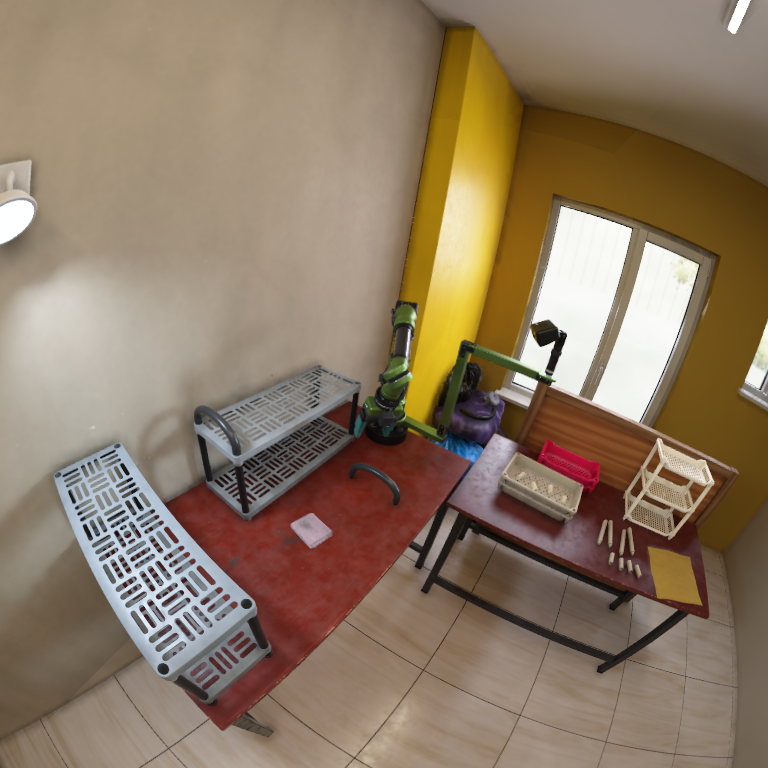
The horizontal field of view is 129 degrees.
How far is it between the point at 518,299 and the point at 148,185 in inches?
85.89

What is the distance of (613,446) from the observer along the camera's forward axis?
127.7 centimetres

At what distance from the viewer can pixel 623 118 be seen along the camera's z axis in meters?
1.237

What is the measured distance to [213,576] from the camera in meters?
0.447

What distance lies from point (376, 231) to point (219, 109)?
0.773m

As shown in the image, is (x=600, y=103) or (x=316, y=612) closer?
(x=316, y=612)

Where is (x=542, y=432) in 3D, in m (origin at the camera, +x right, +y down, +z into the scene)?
(0.741, 0.227, 1.464)

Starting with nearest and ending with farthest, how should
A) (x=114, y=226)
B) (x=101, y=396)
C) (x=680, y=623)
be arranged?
(x=114, y=226), (x=101, y=396), (x=680, y=623)

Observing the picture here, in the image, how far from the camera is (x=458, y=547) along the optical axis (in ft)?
5.734

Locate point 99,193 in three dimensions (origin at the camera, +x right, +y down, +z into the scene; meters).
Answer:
(-0.555, -0.371, 0.424)

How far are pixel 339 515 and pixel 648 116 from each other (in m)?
2.490

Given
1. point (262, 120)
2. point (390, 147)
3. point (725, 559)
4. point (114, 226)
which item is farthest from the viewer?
point (725, 559)

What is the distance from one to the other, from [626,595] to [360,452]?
1672 millimetres

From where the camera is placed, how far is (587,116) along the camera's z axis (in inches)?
56.16

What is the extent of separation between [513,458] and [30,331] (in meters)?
1.547

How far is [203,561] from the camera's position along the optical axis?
1.534ft

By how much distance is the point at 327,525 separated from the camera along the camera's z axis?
0.913m

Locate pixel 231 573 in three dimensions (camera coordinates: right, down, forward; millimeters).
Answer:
(-384, 477, 707)

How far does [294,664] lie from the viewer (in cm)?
53.7

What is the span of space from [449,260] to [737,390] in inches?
83.95

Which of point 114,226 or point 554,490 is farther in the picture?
point 554,490

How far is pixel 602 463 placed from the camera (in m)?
1.326
